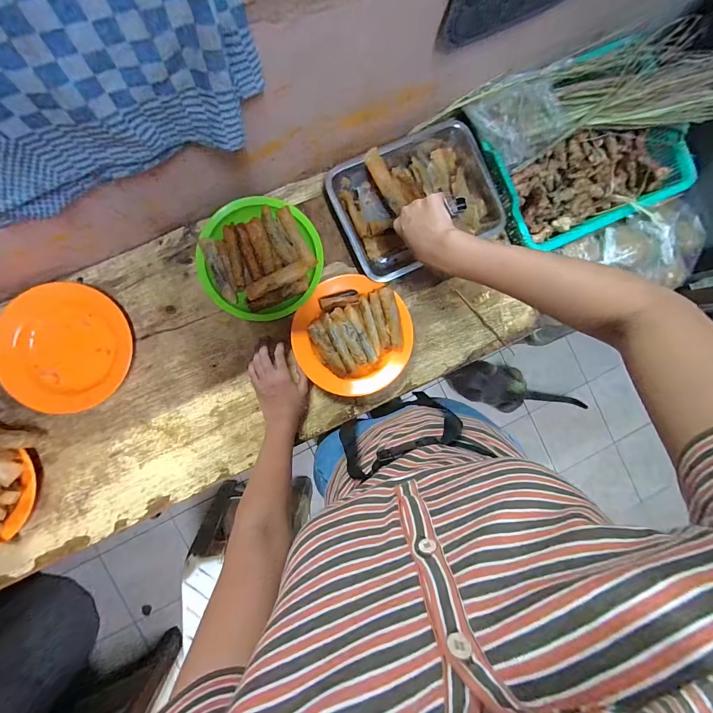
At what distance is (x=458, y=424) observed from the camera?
0.409 metres

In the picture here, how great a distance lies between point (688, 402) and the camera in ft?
0.821

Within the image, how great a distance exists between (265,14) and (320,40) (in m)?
0.086

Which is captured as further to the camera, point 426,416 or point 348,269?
point 348,269

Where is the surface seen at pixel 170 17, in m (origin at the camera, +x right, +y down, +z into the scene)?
(-0.156, -0.285, 0.282)

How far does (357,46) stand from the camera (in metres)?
0.435

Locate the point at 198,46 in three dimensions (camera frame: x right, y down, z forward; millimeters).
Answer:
(-144, -283, 305)

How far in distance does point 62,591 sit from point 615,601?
5.630ft

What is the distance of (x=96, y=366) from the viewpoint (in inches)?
22.84

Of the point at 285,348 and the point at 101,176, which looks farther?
the point at 285,348

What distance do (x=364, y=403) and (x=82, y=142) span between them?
1.685ft

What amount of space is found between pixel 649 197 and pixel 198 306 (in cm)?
90.9

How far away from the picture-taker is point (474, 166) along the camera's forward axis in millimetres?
621

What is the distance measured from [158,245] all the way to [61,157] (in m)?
0.241

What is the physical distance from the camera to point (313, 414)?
61.9cm

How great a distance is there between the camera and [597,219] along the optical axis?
0.658m

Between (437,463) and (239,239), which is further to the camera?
(239,239)

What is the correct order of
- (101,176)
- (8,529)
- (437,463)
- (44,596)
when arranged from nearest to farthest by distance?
(437,463) → (101,176) → (8,529) → (44,596)

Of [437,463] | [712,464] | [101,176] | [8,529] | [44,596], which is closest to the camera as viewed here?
[712,464]

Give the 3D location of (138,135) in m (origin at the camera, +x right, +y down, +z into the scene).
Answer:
(-0.234, -0.237, 0.359)

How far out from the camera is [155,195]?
48.8cm

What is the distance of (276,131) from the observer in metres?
0.475

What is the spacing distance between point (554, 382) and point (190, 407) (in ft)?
4.487
